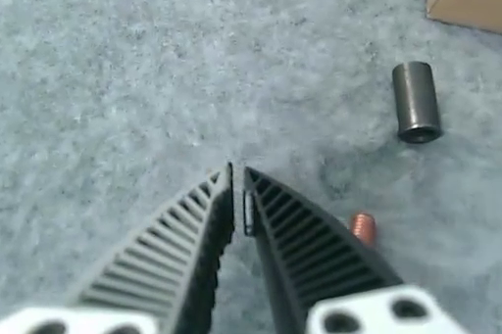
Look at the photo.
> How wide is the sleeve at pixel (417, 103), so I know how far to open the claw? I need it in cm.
1.5 cm.
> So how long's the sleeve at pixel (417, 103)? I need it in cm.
3.4 cm.
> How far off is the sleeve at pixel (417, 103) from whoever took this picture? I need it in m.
0.174 m.
